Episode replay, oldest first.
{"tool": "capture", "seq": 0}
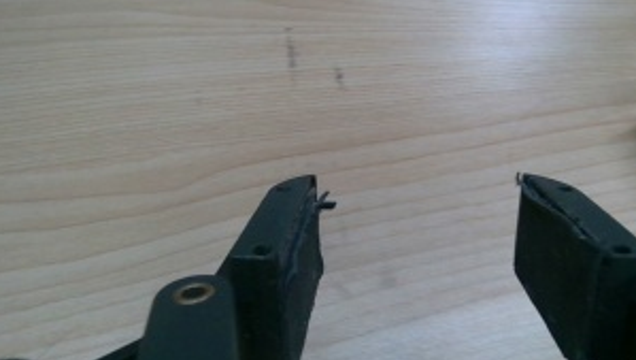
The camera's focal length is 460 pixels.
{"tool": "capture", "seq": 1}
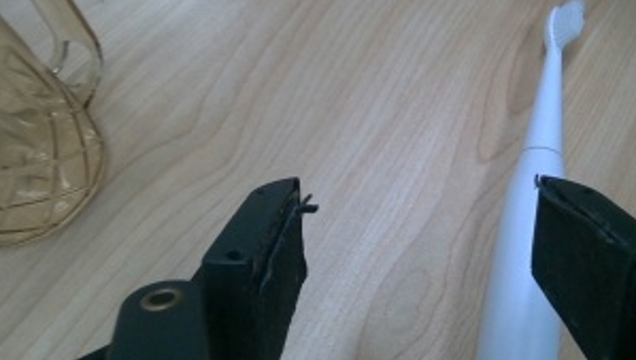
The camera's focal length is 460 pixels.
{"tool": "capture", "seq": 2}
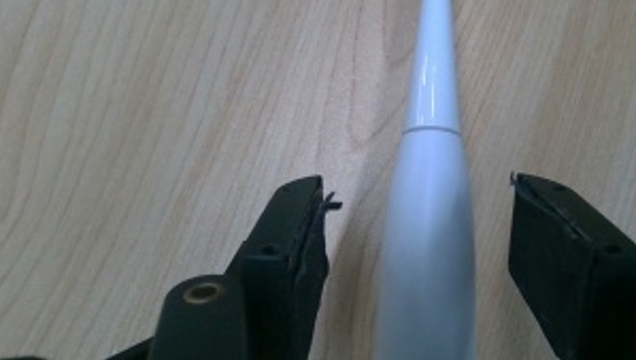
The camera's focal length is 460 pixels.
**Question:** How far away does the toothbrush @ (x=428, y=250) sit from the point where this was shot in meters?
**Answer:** 0.091

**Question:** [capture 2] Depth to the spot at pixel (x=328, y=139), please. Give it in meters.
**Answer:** 0.140

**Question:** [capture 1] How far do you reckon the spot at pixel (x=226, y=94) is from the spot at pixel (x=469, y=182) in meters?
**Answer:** 0.116

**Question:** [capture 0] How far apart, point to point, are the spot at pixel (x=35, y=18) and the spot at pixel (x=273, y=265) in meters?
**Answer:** 0.238

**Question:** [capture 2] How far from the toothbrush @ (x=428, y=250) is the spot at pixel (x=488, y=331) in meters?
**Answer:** 0.047

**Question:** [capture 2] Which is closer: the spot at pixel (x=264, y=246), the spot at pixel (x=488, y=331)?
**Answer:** spot at pixel (x=264, y=246)

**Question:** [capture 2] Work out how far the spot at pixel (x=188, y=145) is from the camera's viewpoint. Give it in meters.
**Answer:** 0.145

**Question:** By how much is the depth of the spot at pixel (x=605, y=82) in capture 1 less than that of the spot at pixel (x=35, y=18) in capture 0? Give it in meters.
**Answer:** 0.051

